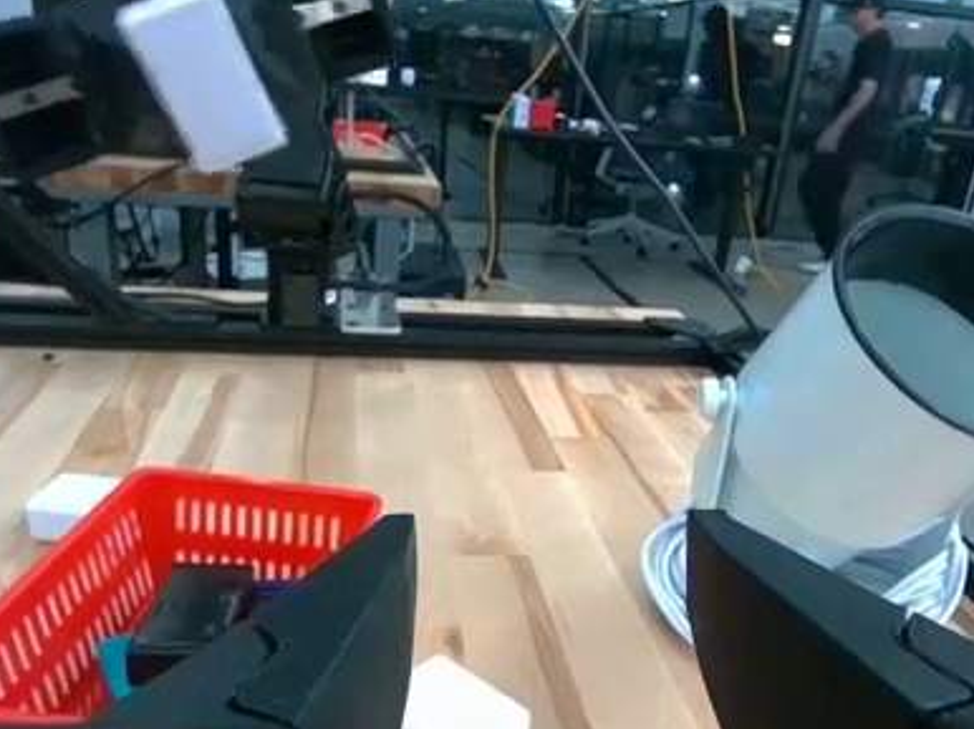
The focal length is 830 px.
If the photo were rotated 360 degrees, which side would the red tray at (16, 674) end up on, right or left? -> left
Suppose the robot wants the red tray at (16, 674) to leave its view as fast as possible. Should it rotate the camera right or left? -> right
